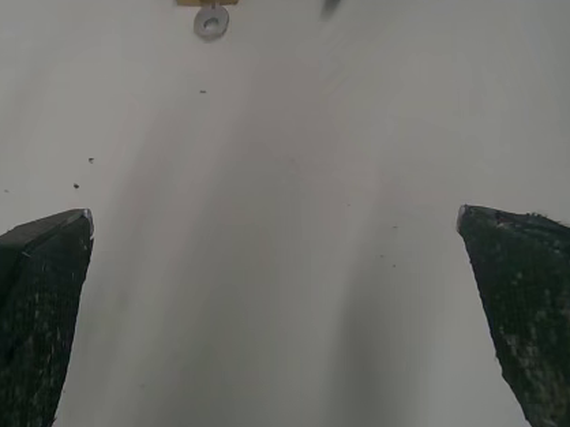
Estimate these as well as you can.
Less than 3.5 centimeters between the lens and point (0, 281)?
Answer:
no
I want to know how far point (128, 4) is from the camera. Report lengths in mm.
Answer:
183 millimeters
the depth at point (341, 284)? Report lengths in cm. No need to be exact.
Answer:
16 centimeters
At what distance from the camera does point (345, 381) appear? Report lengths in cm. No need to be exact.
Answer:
15 centimeters
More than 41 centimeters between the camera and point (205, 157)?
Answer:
no
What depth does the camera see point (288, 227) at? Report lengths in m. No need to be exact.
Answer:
0.16 meters
